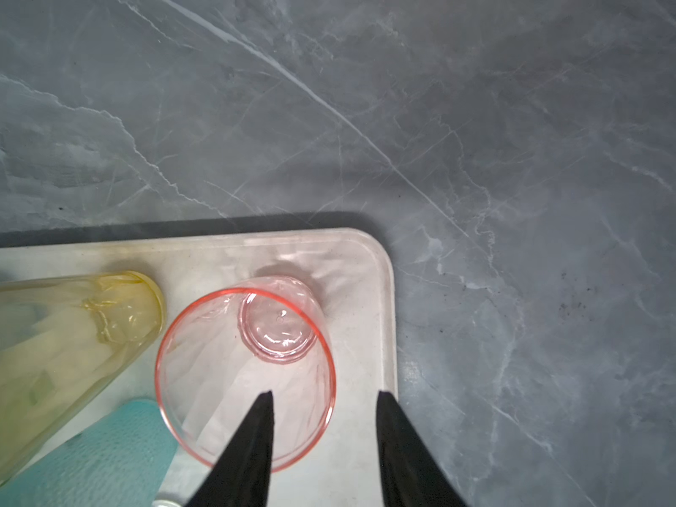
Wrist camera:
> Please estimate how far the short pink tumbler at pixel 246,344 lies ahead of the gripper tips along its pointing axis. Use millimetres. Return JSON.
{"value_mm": 103}
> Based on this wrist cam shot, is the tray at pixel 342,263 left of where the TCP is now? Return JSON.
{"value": false}
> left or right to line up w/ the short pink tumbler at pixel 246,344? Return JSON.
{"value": "left"}
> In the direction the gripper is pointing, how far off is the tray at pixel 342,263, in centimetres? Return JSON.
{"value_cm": 12.4}
